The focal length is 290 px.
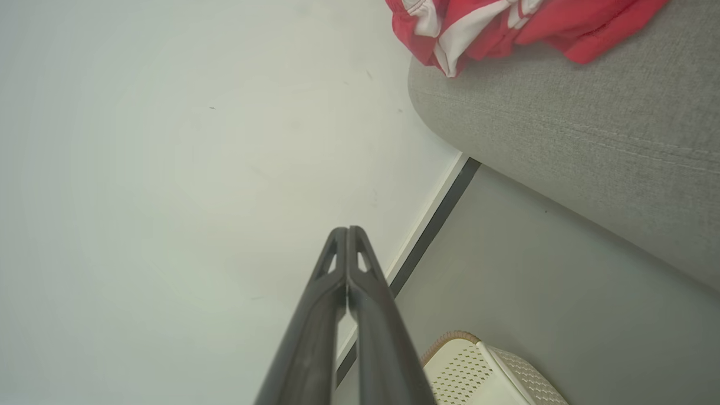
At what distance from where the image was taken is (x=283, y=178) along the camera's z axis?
602 mm

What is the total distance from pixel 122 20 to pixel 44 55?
0.136 meters

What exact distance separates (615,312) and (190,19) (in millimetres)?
766

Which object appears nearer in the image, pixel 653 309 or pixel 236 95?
pixel 653 309

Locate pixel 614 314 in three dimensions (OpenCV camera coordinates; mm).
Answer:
(351, 154, 376)

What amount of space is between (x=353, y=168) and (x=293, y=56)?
23.4cm

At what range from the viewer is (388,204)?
683 millimetres

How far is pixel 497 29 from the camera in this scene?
21.7 cm

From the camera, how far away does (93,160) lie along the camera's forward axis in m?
0.510

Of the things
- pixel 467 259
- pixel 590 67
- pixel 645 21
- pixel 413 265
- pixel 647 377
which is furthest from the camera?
pixel 413 265

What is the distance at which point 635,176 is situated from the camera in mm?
162

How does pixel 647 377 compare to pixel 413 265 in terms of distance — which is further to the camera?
pixel 413 265

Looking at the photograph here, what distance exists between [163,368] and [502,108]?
0.932m

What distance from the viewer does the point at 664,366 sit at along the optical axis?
31.3 cm

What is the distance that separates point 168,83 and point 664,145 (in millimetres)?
618

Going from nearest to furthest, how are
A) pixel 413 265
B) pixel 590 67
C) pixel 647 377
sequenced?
1. pixel 590 67
2. pixel 647 377
3. pixel 413 265

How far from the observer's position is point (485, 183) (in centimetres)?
66.2

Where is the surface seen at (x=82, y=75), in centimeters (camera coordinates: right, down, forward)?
(-44.7, -20.5, 46.2)

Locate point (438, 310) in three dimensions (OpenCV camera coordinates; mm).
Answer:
(180, 248, 641)

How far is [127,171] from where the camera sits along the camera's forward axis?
1.739ft

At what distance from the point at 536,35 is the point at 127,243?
72.9 centimetres

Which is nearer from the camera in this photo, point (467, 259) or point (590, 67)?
point (590, 67)

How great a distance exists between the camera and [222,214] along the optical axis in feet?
1.967
